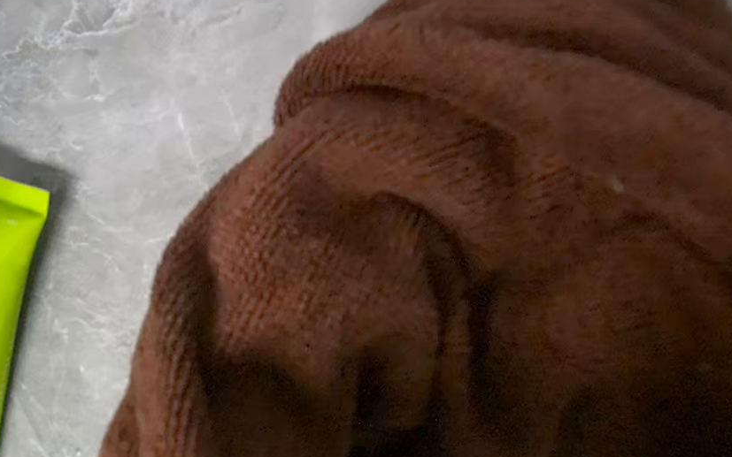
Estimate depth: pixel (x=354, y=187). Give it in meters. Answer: About 0.099 m.
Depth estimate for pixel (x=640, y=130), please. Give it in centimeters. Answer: Approximately 10.2 cm.
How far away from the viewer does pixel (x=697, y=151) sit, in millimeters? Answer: Somewhere near 101 mm.
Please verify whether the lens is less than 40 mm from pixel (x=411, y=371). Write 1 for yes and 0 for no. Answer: 0
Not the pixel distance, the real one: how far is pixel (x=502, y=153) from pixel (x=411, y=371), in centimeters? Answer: It comes to 3.6 cm.
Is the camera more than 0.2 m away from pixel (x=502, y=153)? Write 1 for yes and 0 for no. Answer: 0
